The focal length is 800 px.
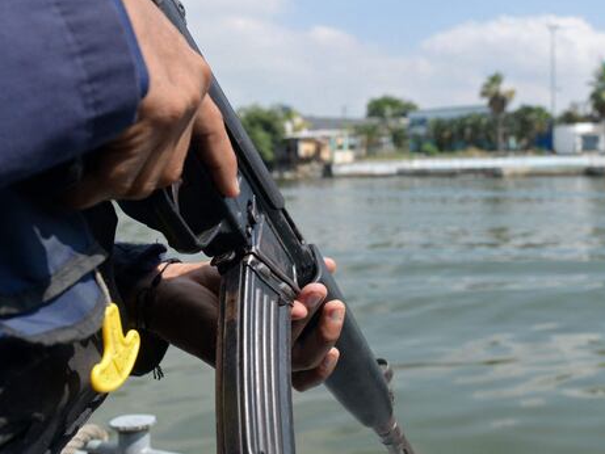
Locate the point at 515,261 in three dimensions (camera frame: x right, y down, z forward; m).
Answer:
(3.37, 0.55, 12.48)

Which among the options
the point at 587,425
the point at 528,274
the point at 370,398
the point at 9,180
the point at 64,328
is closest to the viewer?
the point at 9,180

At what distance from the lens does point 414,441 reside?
4930 mm

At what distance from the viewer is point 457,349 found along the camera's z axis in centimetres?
710

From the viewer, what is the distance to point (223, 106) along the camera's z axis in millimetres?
1300

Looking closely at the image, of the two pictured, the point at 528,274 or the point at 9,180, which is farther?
the point at 528,274

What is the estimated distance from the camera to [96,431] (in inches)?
110

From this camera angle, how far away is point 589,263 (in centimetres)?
1221

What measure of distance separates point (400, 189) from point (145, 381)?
113ft

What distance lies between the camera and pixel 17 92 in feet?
2.37

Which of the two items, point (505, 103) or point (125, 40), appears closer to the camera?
point (125, 40)

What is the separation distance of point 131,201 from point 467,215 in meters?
22.4

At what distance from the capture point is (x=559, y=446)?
15.6 ft

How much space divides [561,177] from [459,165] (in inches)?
331

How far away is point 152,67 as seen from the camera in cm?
84

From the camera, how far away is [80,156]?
870 millimetres

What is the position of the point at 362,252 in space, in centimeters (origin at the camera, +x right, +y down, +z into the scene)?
(109, 46, 1435)

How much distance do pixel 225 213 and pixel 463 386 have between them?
4.93 m

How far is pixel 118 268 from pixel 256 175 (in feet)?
1.15

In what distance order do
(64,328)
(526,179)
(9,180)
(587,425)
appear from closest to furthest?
(9,180) → (64,328) → (587,425) → (526,179)

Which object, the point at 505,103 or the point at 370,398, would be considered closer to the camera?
the point at 370,398

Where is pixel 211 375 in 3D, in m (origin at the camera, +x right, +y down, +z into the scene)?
(-0.74, 1.22, 6.66)

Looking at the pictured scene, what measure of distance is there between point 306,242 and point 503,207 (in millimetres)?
25067
